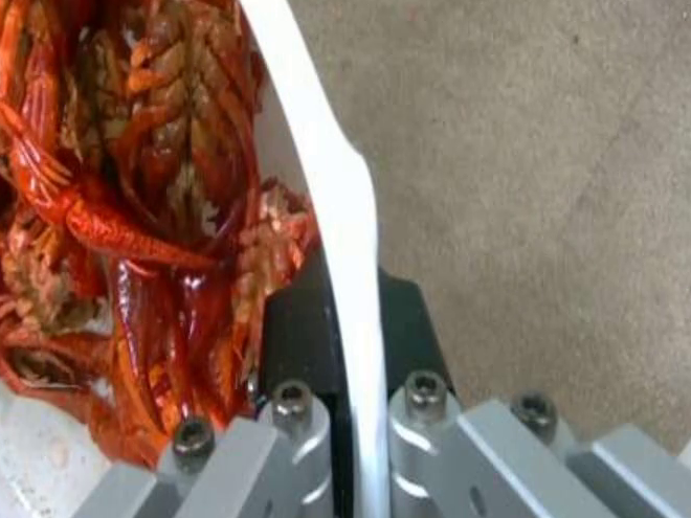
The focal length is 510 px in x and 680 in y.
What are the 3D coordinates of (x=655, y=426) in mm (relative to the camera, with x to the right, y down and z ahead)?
(396, 161, 712)

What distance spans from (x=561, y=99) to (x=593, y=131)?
46 millimetres

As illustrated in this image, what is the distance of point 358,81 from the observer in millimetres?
721

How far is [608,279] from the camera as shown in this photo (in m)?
0.685

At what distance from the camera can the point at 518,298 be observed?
715 mm

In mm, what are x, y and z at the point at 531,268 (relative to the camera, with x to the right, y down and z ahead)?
(241, 8, 704)

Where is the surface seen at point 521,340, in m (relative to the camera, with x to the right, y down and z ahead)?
(0.234, 0.082, 0.724)

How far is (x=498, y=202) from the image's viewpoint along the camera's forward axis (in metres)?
0.699

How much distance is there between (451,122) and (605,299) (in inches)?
10.10

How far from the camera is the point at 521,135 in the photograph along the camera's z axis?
0.678 meters

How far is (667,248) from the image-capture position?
26.22 inches

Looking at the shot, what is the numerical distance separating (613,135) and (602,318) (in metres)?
0.175

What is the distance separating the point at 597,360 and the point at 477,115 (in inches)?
11.22

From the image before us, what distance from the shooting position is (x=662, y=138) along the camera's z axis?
64.2cm

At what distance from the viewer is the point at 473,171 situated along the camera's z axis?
70.1 cm

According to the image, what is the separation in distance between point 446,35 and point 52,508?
0.621 m

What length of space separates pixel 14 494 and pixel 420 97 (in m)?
0.607

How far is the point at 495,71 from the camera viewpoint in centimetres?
67.3
